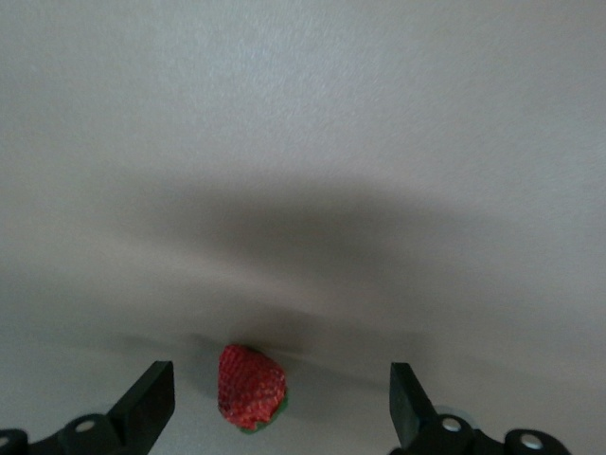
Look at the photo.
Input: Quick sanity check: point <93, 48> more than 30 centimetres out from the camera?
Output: No
